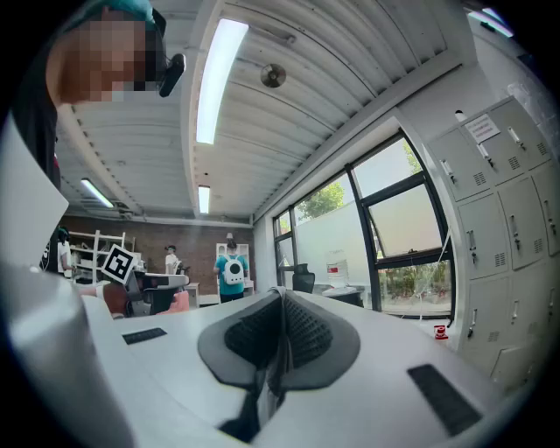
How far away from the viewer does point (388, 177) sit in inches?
57.31

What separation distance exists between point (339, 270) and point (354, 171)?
1.594m

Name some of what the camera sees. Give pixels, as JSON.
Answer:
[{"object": "grey cloth", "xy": [269, 395]}]

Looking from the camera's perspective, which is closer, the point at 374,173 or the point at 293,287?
the point at 374,173

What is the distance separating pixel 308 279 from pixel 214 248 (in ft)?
11.478

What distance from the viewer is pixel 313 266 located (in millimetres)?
2710

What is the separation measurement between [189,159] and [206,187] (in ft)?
2.098

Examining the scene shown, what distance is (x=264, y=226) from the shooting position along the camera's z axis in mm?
4198

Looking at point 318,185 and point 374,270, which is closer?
point 374,270

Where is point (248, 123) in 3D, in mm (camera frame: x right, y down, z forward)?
(-458, -1406, 1521)

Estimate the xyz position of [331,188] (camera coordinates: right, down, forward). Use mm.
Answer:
(947, -717, 2382)

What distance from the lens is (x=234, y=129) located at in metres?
1.584

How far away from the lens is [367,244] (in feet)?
5.182

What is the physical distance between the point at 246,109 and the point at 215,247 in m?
4.090

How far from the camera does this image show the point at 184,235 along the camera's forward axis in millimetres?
3833

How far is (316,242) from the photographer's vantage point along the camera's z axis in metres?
2.676

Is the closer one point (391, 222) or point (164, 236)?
point (391, 222)

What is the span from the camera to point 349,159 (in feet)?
6.091
